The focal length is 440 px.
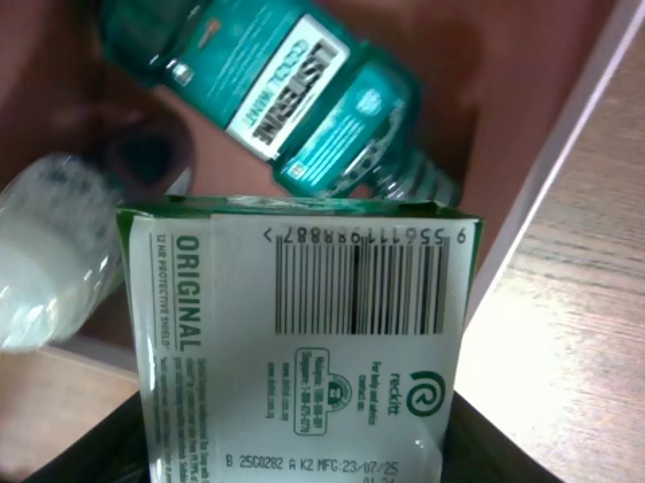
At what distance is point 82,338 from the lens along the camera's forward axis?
0.634 feet

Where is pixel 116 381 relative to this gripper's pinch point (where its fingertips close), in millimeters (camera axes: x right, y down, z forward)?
(-146, 71, 219)

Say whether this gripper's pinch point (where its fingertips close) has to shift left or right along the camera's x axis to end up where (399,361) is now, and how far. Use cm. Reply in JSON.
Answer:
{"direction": "right", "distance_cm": 2.1}

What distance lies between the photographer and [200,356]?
67 mm

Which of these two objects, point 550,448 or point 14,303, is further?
point 550,448

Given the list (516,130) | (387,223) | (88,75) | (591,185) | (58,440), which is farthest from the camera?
(58,440)

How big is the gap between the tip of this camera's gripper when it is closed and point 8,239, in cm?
10.4

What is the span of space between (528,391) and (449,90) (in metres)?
0.20

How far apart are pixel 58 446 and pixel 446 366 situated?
402 mm

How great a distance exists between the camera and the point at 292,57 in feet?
0.59

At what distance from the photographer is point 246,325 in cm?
6.6

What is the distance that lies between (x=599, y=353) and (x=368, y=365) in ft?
0.86

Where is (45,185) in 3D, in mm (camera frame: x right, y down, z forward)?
(-95, -19, 141)

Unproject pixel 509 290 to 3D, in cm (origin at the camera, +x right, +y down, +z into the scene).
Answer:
(10.7, 2.8, 26.0)

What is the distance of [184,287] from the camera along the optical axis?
6.4cm

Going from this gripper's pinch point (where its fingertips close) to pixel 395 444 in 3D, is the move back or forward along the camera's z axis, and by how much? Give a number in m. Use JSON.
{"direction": "back", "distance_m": 0.021}

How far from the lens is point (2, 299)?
123 mm

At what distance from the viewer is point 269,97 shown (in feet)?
0.61

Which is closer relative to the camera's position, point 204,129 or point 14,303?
point 14,303

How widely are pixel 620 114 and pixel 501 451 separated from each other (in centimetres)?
21.1

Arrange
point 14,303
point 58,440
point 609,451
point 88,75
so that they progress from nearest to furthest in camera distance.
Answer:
point 14,303
point 88,75
point 609,451
point 58,440

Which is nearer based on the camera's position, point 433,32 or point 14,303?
point 14,303

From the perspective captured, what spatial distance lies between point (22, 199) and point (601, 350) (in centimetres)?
31.0

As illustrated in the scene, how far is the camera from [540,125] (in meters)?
0.15

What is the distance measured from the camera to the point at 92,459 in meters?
0.06

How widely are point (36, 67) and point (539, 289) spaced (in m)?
0.27

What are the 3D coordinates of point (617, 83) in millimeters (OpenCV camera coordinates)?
(136, -73, 212)
